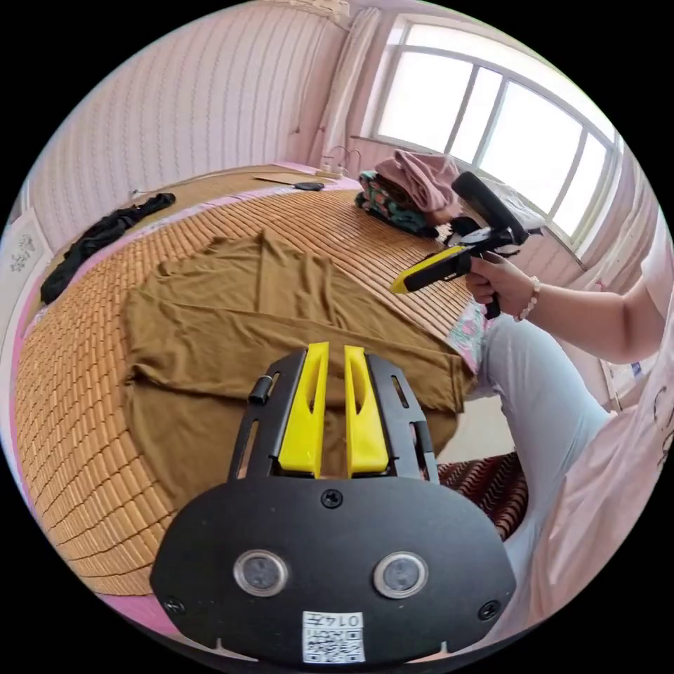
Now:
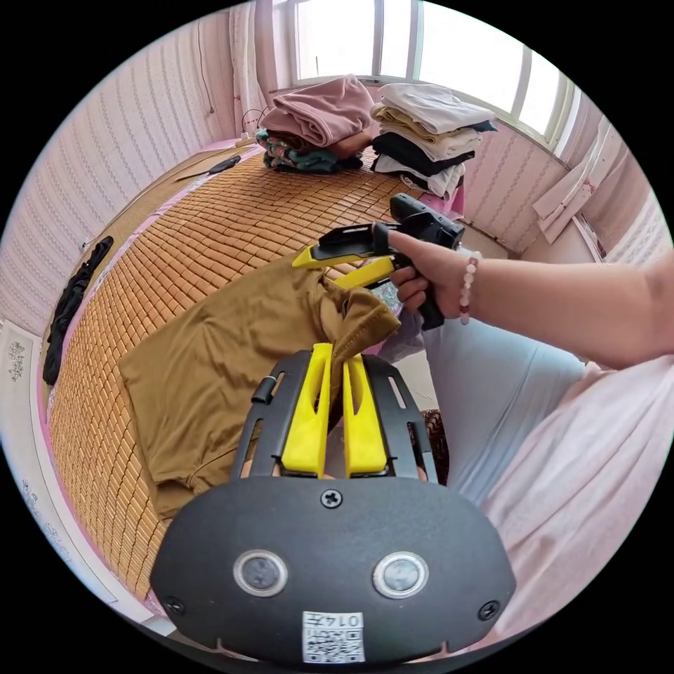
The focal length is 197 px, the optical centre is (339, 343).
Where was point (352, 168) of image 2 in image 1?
[430, 236]
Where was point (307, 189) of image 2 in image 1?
[400, 241]
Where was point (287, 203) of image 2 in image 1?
[387, 246]
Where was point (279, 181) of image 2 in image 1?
[372, 223]
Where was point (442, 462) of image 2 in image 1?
[500, 486]
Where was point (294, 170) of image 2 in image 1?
[384, 219]
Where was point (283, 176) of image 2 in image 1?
[373, 220]
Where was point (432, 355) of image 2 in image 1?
[504, 396]
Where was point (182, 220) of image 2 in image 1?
[274, 214]
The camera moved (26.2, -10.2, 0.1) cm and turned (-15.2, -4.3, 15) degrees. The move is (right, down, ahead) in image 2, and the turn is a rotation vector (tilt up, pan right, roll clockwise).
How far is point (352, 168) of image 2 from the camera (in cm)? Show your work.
In image 1: (430, 236)
Lens distortion: too large to triangulate
Depth by eye ≈ 60.1 cm
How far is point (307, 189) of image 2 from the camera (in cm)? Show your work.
In image 1: (400, 241)
Lens distortion: too large to triangulate
Depth by eye ≈ 54.7 cm
